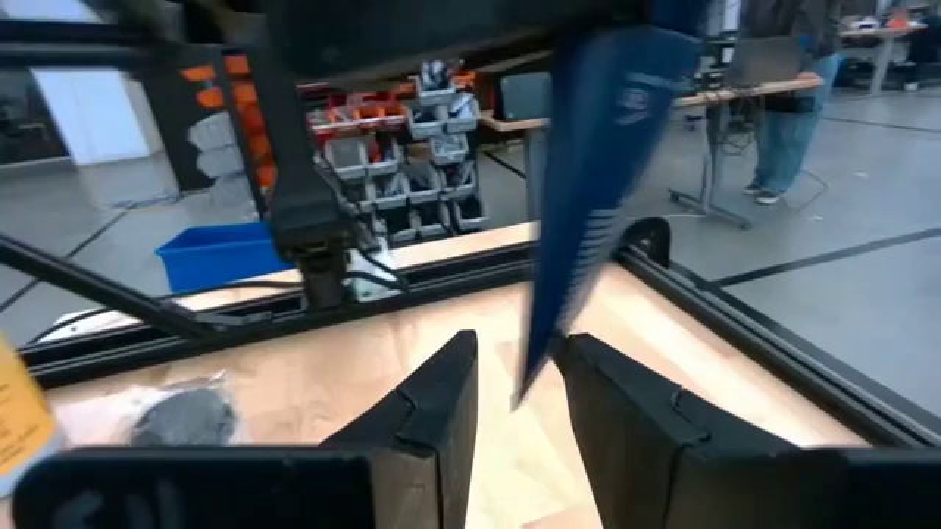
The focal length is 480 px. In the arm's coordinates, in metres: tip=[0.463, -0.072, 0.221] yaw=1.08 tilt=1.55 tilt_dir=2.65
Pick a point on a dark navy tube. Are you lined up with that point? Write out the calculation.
Dark navy tube: pixel (597, 191)
Spot straight below the gripper: (519, 347)
Offset right in the image: about 0.018 m
Offset up in the image: about -0.003 m
Image right, in the arm's axes = (cos(yaw), sin(yaw)) = (cos(1.08), sin(1.08)) = (0.471, 0.882)
Image up, in the arm's axes = (-sin(yaw), cos(yaw)) = (-0.882, 0.471)
Move = offset right * image right + offset up * image up = 0.018 * (0.471, 0.882) + (-0.003) * (-0.882, 0.471) = (0.011, 0.014) m
Goal = tip + move = (0.463, -0.072) + (0.011, 0.014) = (0.474, -0.058) m
Length of the move = sqrt(0.011^2 + 0.014^2) = 0.018 m
Lined up (within 0.02 m)? 0.018 < 0.02, so yes
